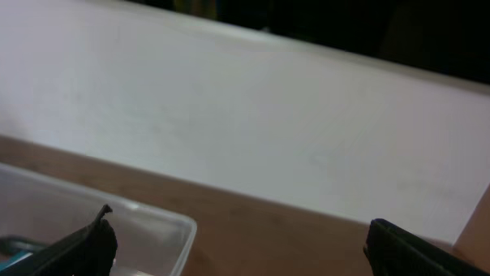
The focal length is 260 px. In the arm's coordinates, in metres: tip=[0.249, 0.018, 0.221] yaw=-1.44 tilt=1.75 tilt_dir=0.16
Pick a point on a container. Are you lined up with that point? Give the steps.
Container: at (38, 207)
Where the gripper would land if lowered straight down: below the picture
Offset right in the picture ≈ -0.239 m
Offset up in the picture ≈ 0.227 m
Picture right, in the arm's axes = (cos(yaw), sin(yaw)) = (cos(-1.44), sin(-1.44)) = (0.130, -0.991)
Picture up, in the arm's axes = (-sin(yaw), cos(yaw)) = (0.991, 0.130)
Move = offset right × picture right + offset up × picture up = -0.239 × (0.130, -0.991) + 0.227 × (0.991, 0.130) = (0.194, 0.266) m
New position = tip + move = (0.249, 0.018) + (0.194, 0.266) = (0.443, 0.284) m
Distance to move = √(0.194² + 0.266²) = 0.329 m
Lined up (within 0.02 m)? 0.329 ≥ 0.02, so no
